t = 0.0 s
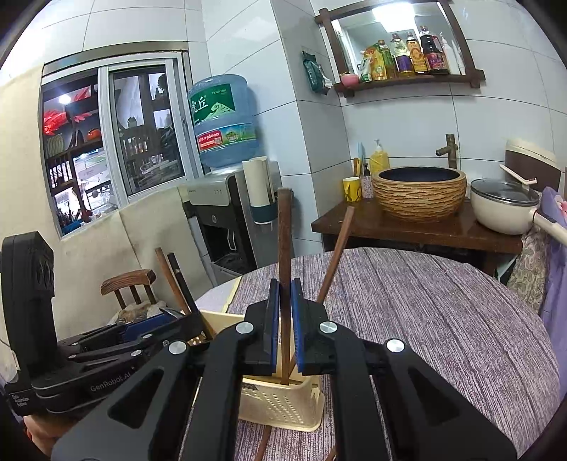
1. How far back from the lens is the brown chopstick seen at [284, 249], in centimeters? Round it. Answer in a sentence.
Along the camera's viewing axis, the brown chopstick seen at [284, 249] is 12 cm out.
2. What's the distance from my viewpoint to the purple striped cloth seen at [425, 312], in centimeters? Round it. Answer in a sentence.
In camera coordinates, the purple striped cloth seen at [425, 312] has a depth of 31 cm.
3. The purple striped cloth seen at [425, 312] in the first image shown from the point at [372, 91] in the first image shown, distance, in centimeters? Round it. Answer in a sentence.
The distance separating the purple striped cloth seen at [425, 312] in the first image shown and the point at [372, 91] in the first image shown is roughly 101 cm.
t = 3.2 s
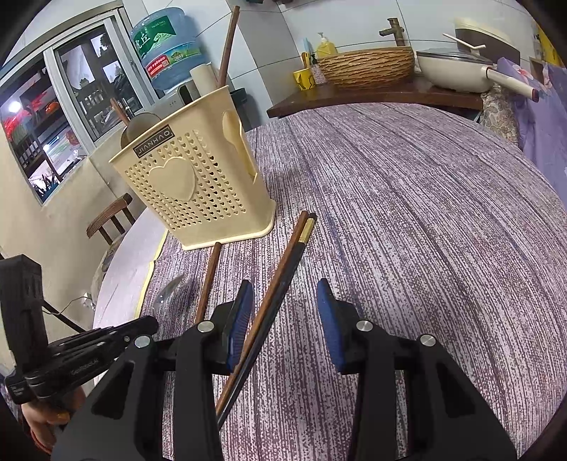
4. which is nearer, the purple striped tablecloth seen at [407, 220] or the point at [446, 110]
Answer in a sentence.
Weighing the purple striped tablecloth seen at [407, 220] against the point at [446, 110] for camera distance, the nearer is the purple striped tablecloth seen at [407, 220].
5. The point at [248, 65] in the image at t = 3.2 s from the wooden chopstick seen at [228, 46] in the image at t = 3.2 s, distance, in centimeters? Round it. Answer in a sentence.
A string stretched from the point at [248, 65] in the image at t = 3.2 s to the wooden chopstick seen at [228, 46] in the image at t = 3.2 s would measure 73 cm.
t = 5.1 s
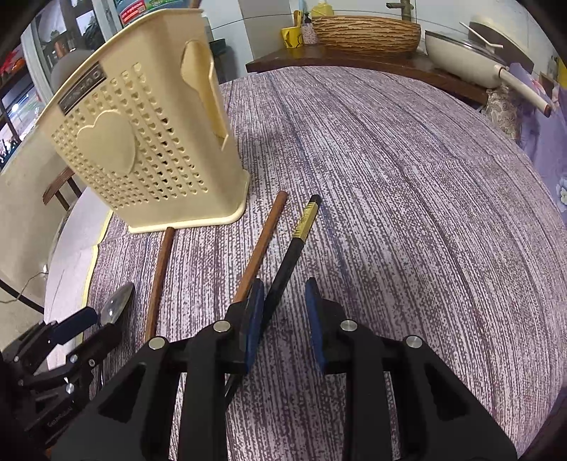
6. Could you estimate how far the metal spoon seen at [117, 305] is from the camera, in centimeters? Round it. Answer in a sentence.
From the lens, the metal spoon seen at [117, 305] is about 13 cm away.
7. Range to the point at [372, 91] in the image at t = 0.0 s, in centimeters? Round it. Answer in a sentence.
The camera sees the point at [372, 91] in the image at t = 0.0 s at a depth of 85 cm.
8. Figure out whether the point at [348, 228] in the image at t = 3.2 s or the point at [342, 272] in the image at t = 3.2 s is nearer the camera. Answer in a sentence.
Of the point at [348, 228] in the image at t = 3.2 s and the point at [342, 272] in the image at t = 3.2 s, the one nearer the lens is the point at [342, 272] in the image at t = 3.2 s.
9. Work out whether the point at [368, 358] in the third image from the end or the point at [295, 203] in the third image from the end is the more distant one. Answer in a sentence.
Of the point at [368, 358] in the third image from the end and the point at [295, 203] in the third image from the end, the one sitting further away is the point at [295, 203] in the third image from the end.
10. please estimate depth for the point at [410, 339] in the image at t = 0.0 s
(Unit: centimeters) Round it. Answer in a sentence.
The range from the camera to the point at [410, 339] in the image at t = 0.0 s is 27 cm.
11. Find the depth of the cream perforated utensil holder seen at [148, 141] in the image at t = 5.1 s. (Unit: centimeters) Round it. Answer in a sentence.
Seen from the camera, the cream perforated utensil holder seen at [148, 141] in the image at t = 5.1 s lies at a depth of 10 cm.
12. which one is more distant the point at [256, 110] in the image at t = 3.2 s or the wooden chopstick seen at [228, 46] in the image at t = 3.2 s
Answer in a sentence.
Comparing how far the point at [256, 110] in the image at t = 3.2 s and the wooden chopstick seen at [228, 46] in the image at t = 3.2 s are from the camera, the farther is the point at [256, 110] in the image at t = 3.2 s.
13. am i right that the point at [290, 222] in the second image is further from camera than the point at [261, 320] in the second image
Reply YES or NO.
YES.
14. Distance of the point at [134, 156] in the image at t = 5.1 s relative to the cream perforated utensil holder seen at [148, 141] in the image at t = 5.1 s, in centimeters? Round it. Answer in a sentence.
The distance of the cream perforated utensil holder seen at [148, 141] in the image at t = 5.1 s from the point at [134, 156] in the image at t = 5.1 s is about 2 cm.
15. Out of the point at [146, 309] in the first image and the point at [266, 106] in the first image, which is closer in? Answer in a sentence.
When the point at [146, 309] in the first image and the point at [266, 106] in the first image are compared by distance to the camera, the closer is the point at [146, 309] in the first image.
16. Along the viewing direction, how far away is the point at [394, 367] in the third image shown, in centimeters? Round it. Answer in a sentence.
The point at [394, 367] in the third image shown sits 6 cm from the camera.
